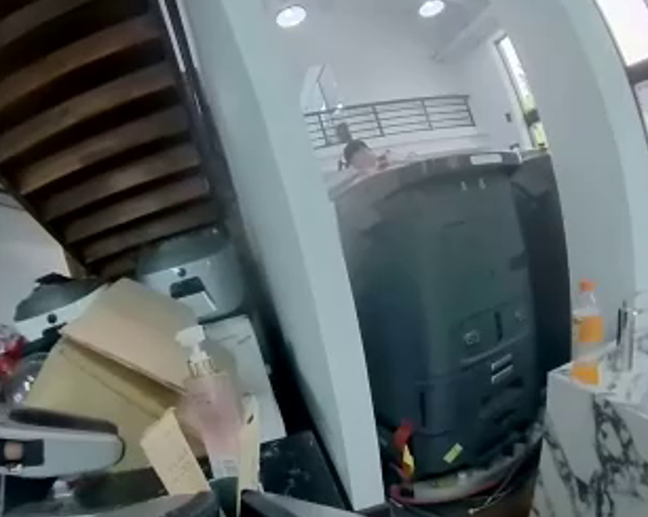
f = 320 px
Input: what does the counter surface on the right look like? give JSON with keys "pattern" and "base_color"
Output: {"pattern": "dark marble-like veins", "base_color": "white"}
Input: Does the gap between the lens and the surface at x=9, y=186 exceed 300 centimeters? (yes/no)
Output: no
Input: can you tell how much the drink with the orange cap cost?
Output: No, the photo doesn't show what it cost.
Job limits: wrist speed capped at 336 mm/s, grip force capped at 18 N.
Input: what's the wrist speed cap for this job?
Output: The wrist speed is capped at 336 mm/s.
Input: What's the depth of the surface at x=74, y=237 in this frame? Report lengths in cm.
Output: 188.6
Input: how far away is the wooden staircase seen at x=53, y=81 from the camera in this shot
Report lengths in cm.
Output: 117.9
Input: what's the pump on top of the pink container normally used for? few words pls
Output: Dispensing liquid
